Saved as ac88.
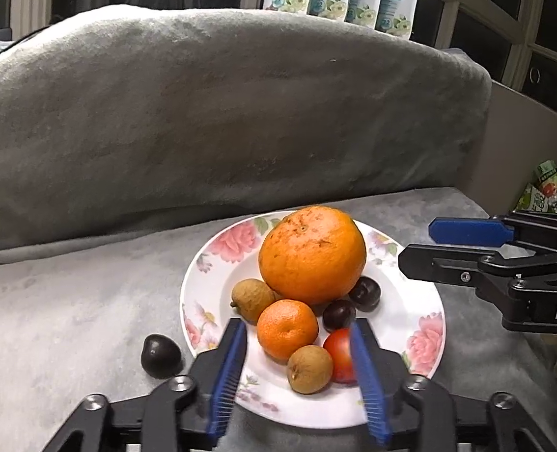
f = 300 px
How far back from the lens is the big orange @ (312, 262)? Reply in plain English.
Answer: Roughly 7 inches.
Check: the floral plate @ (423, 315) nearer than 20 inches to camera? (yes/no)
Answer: yes
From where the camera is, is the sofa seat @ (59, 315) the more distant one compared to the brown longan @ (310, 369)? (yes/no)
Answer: yes
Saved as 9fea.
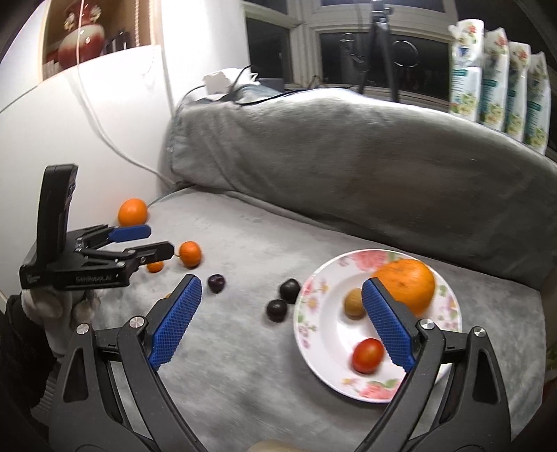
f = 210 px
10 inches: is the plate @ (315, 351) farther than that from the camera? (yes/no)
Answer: no
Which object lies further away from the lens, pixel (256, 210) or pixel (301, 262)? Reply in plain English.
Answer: The farther one is pixel (256, 210).
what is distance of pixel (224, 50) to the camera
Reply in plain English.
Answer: Roughly 19 inches.
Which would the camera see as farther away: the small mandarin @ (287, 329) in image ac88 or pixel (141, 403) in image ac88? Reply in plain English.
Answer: The small mandarin @ (287, 329) in image ac88 is further away.
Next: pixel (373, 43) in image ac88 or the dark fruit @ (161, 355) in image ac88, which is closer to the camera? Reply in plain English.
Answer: Pretty sure it's the dark fruit @ (161, 355) in image ac88.
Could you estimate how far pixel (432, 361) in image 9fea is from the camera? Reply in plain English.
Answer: 2 inches from the camera.
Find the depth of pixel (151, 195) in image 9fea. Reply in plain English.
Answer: Looks like 18 inches.
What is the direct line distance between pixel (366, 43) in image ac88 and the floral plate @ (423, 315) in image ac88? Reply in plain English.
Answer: Close to 10 inches.
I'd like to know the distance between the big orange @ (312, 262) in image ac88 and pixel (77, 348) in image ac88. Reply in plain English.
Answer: That's roughly 7 inches.
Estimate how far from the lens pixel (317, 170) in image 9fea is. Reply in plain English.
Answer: I'd say 11 inches.
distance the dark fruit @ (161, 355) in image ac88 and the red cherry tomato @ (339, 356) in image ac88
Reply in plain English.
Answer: They're about 4 inches apart.
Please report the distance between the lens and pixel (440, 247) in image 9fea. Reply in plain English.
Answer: 10 inches from the camera.
